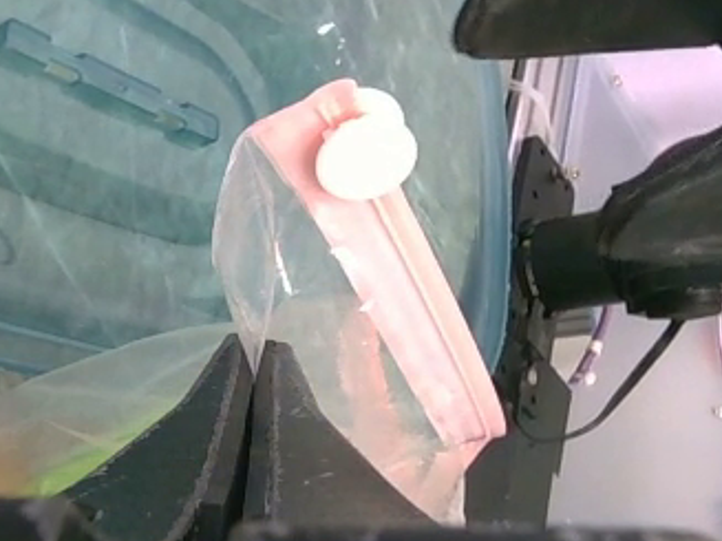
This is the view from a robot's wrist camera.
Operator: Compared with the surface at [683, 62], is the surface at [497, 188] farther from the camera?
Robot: no
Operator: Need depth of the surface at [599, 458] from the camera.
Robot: 65.6 cm.
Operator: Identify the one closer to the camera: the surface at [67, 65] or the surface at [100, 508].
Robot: the surface at [100, 508]
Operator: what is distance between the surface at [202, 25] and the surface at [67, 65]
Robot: About 8.4 cm, straight-line.
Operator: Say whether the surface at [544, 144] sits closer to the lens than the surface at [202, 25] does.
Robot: no
